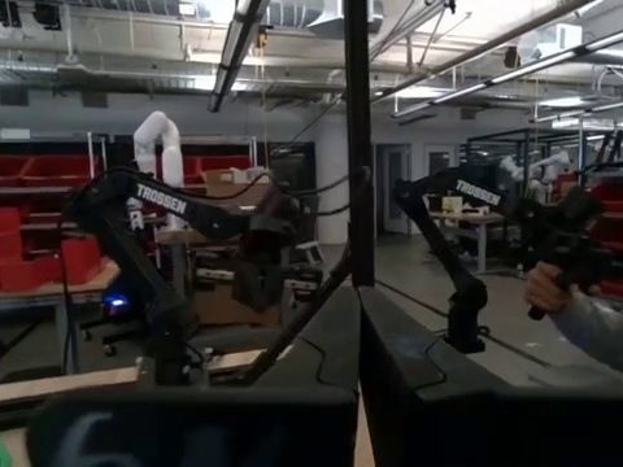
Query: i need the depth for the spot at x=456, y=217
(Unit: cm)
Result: ~580.1 centimeters
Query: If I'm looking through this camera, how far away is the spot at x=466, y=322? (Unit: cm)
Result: ~90.4 centimeters
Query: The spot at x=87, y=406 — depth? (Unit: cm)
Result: ~3.4 centimeters
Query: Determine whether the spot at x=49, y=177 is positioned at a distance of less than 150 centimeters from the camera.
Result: No
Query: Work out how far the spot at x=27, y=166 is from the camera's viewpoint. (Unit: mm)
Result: ~3528 millimeters
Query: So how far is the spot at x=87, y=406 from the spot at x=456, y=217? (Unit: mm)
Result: ~6119 millimeters
